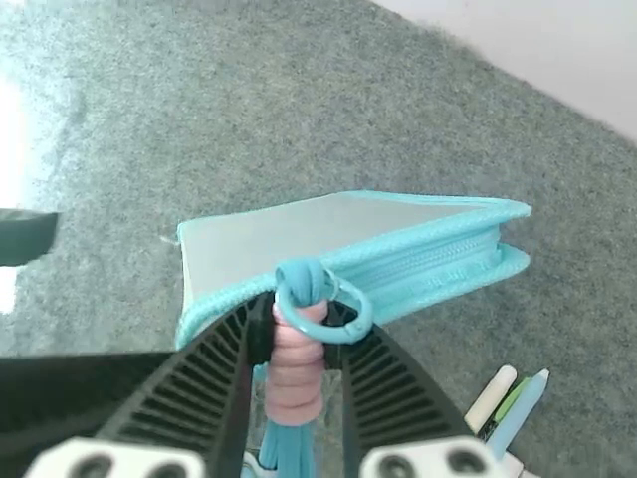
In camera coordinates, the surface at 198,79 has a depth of 37.5 cm.
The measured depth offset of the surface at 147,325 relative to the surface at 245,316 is 19.0 cm.
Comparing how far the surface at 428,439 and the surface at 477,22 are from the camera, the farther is the surface at 477,22.
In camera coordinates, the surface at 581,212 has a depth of 35.1 cm.
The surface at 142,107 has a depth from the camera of 36.5 cm.
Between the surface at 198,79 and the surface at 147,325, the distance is 20.3 cm.
